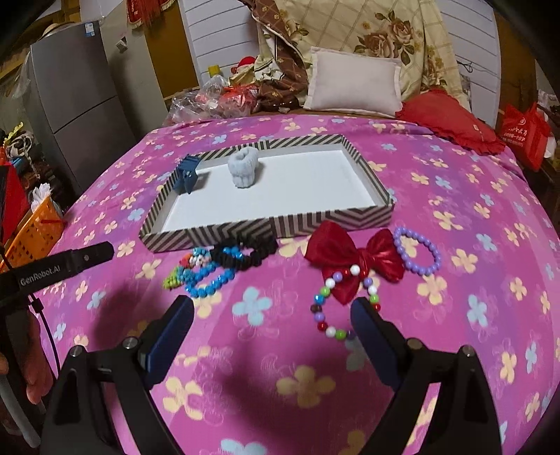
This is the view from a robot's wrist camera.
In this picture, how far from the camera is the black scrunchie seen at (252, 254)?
About 23.5 centimetres.
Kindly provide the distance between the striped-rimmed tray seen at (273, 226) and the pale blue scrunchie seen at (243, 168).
About 12.7 centimetres.
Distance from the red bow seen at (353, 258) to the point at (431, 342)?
About 11.8 centimetres.
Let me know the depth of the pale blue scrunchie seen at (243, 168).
About 31.1 centimetres.
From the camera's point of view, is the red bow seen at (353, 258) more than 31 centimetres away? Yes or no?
No.
